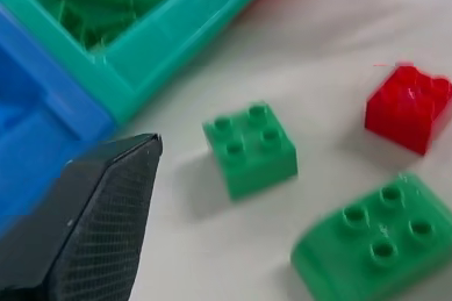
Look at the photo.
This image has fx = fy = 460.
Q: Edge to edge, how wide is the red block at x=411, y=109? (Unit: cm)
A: 3.4 centimetres
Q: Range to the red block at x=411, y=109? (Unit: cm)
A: 19.4 centimetres
